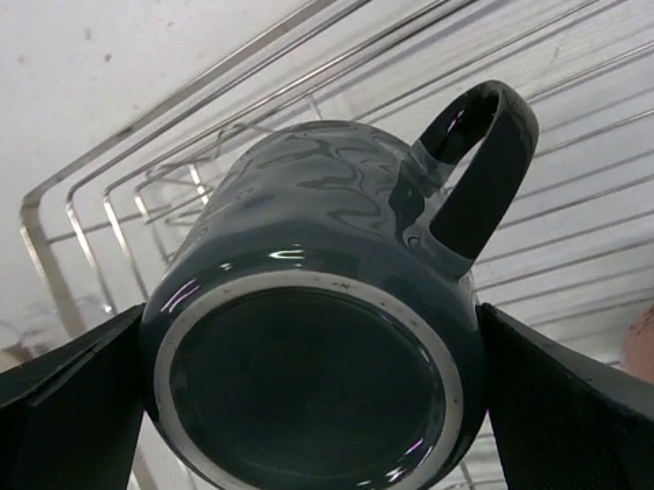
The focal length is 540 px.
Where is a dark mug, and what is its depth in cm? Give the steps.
Position in the image: (316, 370)
Edge pixels: (175, 255), (474, 313)
Size in the image = sqrt((474 - 175)^2 + (313 - 255)^2) = 305 px
True size ≈ 6.4 cm
Depth = focal length * true size / size in the image = 540 * 6.4 / 305 = 11.3 cm
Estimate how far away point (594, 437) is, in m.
0.075
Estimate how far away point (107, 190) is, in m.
0.458
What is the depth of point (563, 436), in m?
0.085
